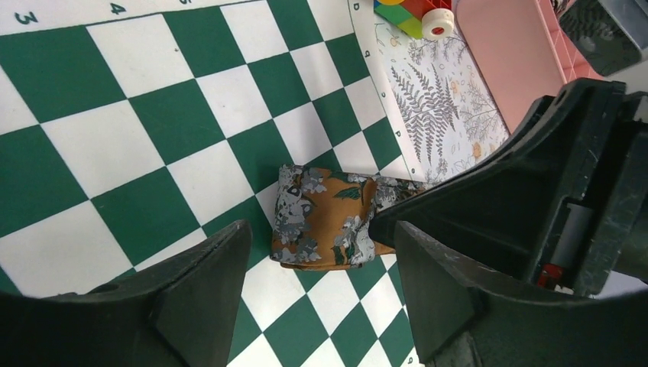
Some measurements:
The pink tray @ column 529, row 60 is positioned to the gripper's right.
The pink tray @ column 529, row 60 appears at a camera distance of 37 centimetres.
